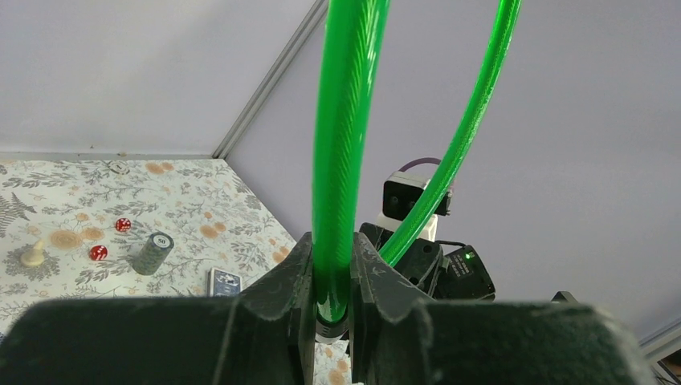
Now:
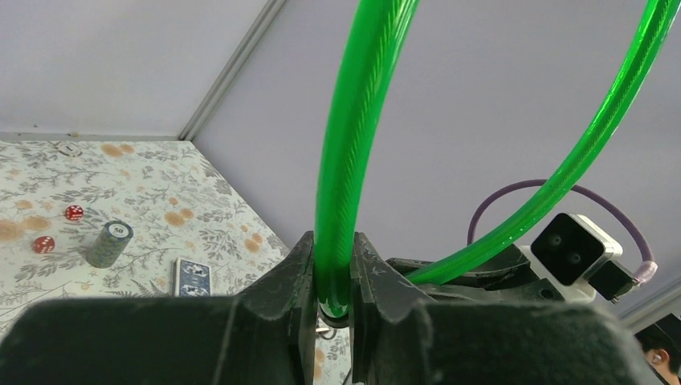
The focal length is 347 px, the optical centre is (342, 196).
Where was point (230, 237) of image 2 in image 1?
[259, 250]
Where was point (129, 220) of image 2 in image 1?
[169, 232]
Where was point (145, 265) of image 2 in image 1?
[183, 274]
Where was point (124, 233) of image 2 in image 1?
[166, 243]
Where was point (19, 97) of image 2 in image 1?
[81, 123]
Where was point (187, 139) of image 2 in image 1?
[220, 158]
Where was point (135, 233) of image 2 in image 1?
[175, 243]
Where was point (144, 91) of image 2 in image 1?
[184, 114]
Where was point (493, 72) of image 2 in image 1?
[512, 92]
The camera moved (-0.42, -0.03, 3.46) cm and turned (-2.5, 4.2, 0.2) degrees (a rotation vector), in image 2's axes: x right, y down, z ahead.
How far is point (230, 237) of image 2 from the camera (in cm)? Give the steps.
In image 1: (259, 250)
Lens distortion: small
With the camera's turn undone = (259, 250) rotated by (2.5, -4.2, -0.2) degrees = (232, 236)
Parallax in x = 232 - 230 = 2 px, too small to triangulate
Depth by eye ≈ 77.5 cm
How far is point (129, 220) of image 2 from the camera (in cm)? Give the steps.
In image 1: (169, 232)
Lens distortion: small
With the camera's turn undone = (169, 232) rotated by (2.5, -4.2, -0.2) degrees = (137, 219)
Parallax in x = 137 - 129 = 8 px, too small to triangulate
Depth by eye ≈ 61.7 cm
